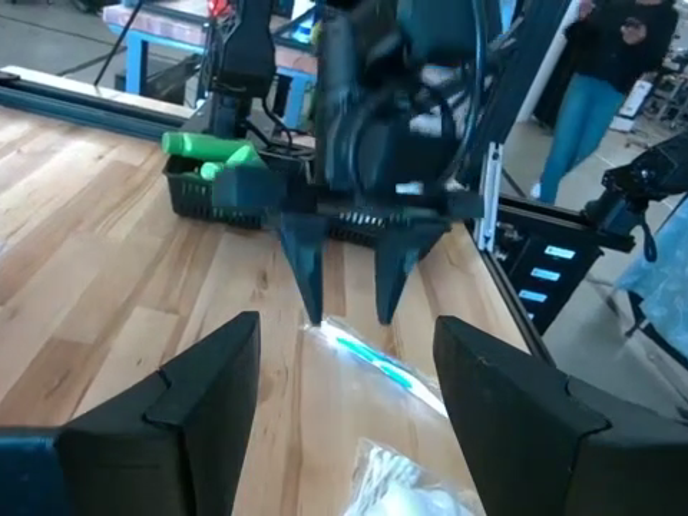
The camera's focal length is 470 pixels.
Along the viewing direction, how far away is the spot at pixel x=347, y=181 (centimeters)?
The spot at pixel x=347, y=181 sits about 29.7 cm away.
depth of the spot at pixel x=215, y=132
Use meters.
About 0.632 m.
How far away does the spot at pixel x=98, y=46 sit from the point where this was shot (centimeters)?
Around 389.4 cm.
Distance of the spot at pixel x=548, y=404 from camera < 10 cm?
yes
